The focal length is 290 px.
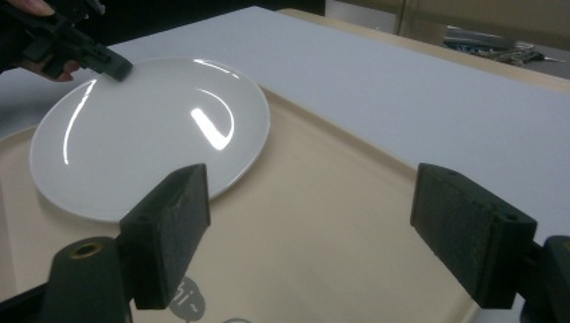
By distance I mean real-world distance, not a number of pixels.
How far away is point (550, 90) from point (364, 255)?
32.8 cm

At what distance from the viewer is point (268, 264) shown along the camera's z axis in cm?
19.5

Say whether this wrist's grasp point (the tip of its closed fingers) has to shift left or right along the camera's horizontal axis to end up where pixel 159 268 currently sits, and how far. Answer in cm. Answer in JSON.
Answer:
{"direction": "left", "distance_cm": 3.8}

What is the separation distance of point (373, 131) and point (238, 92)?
0.512 feet

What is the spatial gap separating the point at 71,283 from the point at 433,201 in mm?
90

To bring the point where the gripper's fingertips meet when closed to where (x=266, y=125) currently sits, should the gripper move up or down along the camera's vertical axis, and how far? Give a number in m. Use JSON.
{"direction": "up", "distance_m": 0.042}

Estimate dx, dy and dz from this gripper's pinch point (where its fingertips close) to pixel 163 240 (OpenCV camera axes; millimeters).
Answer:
(-37, 12, -45)

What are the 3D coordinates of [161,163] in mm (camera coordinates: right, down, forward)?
(-118, 2, 281)

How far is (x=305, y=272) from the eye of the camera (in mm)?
190

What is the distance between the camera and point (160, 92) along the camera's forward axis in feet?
1.079

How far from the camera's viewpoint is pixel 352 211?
0.223 m

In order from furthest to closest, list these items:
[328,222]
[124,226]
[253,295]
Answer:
[328,222], [253,295], [124,226]

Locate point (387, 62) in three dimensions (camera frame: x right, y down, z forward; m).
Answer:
(0.144, -0.138, 0.407)

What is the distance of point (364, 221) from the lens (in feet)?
0.712

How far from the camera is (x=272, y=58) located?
43.2cm

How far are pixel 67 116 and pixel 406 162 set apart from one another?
1.103 ft

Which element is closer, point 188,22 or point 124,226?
point 124,226

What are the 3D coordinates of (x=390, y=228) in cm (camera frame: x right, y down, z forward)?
(7.7, 4.9, 21.2)

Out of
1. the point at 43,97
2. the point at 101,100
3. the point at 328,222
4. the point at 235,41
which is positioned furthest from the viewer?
the point at 235,41

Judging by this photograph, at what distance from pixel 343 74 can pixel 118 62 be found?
10.47 inches

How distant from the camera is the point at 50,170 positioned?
272 millimetres

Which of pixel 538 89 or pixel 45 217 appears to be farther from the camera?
pixel 538 89

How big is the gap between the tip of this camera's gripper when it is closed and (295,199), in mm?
125

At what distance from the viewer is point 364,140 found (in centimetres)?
27.1

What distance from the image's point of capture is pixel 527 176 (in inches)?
9.52

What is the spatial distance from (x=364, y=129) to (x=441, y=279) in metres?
0.157

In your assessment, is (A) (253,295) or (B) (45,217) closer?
(A) (253,295)
